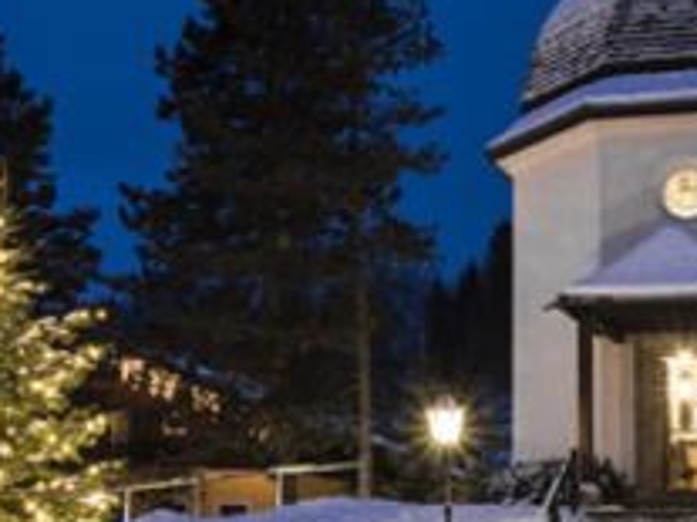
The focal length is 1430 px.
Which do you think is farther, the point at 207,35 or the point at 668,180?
the point at 207,35

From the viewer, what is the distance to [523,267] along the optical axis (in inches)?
1056

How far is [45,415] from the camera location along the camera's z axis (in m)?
15.3

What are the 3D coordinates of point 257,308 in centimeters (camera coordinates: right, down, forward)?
(-211, 110, 3371)

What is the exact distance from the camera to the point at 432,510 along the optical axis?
74.3ft

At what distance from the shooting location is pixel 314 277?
105ft

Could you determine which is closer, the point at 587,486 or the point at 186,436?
the point at 587,486

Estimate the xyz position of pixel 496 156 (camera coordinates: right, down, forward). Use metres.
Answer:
(2.90, -2.04, 27.95)

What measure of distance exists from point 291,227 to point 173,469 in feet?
26.1

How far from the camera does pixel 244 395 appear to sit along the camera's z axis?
34823 millimetres

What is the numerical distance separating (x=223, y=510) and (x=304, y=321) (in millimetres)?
7630

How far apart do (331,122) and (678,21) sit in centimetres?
943

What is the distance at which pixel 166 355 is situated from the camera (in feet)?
119

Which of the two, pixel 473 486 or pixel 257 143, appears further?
pixel 257 143

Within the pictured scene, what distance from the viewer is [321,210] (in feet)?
107

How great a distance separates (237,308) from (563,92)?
10197 millimetres

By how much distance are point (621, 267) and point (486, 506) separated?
4485 mm

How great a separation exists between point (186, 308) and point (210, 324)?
154 centimetres

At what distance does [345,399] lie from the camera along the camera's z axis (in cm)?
3426

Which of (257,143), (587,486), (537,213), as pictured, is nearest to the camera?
(587,486)

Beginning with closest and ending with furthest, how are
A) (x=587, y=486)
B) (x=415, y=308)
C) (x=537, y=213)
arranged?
(x=587, y=486), (x=537, y=213), (x=415, y=308)

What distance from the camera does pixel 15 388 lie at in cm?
1484

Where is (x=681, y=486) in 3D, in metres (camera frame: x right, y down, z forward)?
(5.86, 3.96, 24.84)
